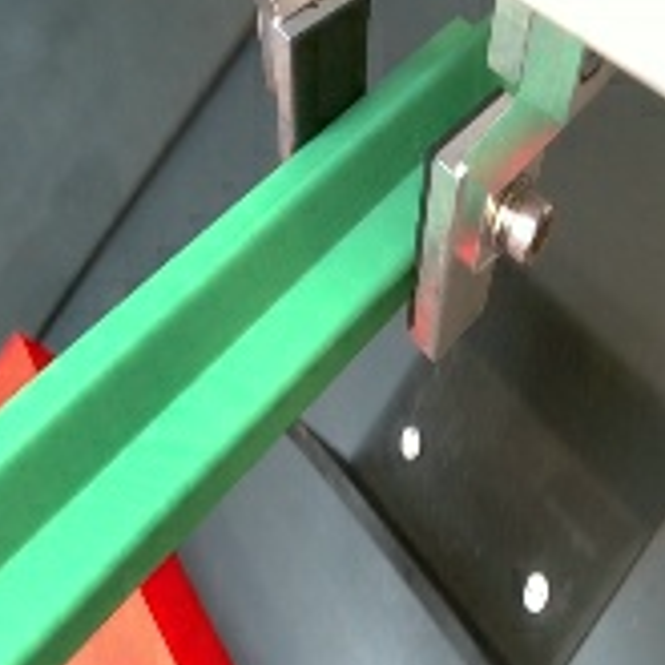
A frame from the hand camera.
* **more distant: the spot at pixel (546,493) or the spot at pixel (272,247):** The spot at pixel (546,493)
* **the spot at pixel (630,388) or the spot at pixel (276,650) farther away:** The spot at pixel (276,650)
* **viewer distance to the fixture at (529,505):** 27.6cm
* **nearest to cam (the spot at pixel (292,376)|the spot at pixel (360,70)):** The spot at pixel (292,376)
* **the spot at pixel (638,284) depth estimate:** 29.1cm
